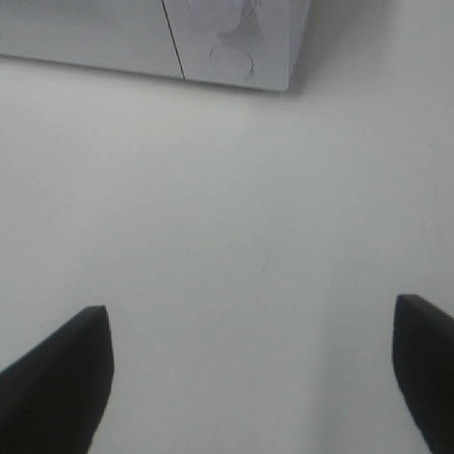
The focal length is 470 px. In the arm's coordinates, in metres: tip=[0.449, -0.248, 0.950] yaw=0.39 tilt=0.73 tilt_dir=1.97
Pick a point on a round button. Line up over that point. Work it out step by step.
Round button: pixel (233, 63)
Going straight down, the gripper lands at: (241, 369)
Error right in the image ≈ -0.007 m
Error up in the image ≈ 0.232 m
Image right, in the arm's axes = (cos(yaw), sin(yaw)) = (cos(0.39), sin(0.39)) = (0.925, 0.380)
Image up, in the arm's axes = (-sin(yaw), cos(yaw)) = (-0.380, 0.925)
Move = error right × image right + error up × image up = -0.007 × (0.925, 0.380) + 0.232 × (-0.380, 0.925) = (-0.095, 0.212) m
Target = tip + move = (0.449, -0.248) + (-0.095, 0.212) = (0.354, -0.036) m
Distance to move = √((-0.095)² + 0.212²) = 0.232 m
Lined up to begin with (within 0.02 m)? 0.232 ≥ 0.02, so no
